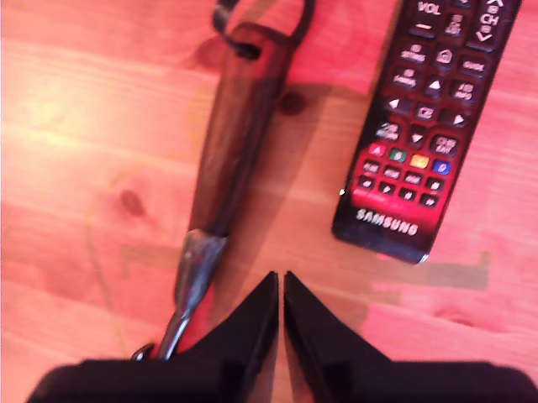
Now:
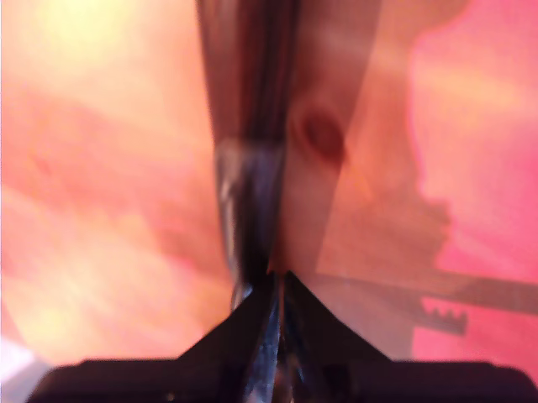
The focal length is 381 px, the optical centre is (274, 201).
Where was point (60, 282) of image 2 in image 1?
out of view
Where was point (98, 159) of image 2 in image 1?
[7, 232]
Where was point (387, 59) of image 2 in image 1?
[156, 159]
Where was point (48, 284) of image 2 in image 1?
out of view
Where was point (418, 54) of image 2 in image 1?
[169, 156]
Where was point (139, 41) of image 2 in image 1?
[31, 161]
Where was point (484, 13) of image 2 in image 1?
[193, 135]
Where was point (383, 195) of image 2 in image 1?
[168, 230]
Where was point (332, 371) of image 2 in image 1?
on the gripper
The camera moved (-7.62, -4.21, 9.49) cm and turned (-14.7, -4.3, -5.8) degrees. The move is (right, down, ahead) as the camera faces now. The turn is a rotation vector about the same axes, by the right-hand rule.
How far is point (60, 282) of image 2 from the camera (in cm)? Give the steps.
Match in image 1: out of view, so can't triangulate
Estimated depth: about 17.5 cm
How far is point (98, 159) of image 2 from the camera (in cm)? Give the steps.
Match in image 1: (7, 232)
Lens distortion: small
With the camera's turn undone = (7, 232) rotated by (14.7, 4.3, 5.8) degrees = (46, 109)
Disparity in x = 46 - 98 = -52 px
Pixels from centre = 46 - 274 = -228 px
Depth = (focal length * move right - pixels from centre * move ahead) / disparity = (381 * (-7.62) - (-228) * 9.49) / (-52) = (-2903.22 - (-2163.72)) / (-52) = -739.5 / (-52) = 14.2 cm
